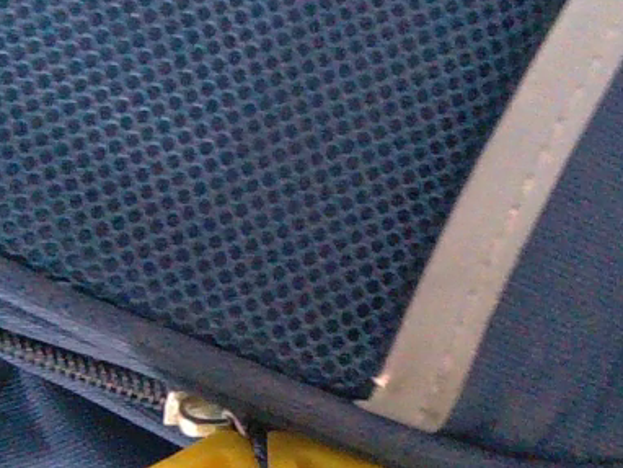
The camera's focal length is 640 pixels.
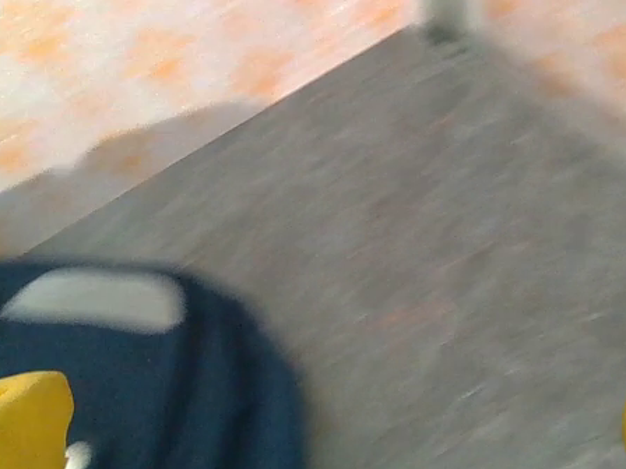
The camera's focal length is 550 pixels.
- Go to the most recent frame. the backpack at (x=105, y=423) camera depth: 294 millimetres
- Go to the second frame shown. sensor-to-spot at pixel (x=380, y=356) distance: 347 millimetres
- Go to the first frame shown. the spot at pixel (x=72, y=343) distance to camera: 88 millimetres
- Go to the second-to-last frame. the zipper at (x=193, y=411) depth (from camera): 88 millimetres
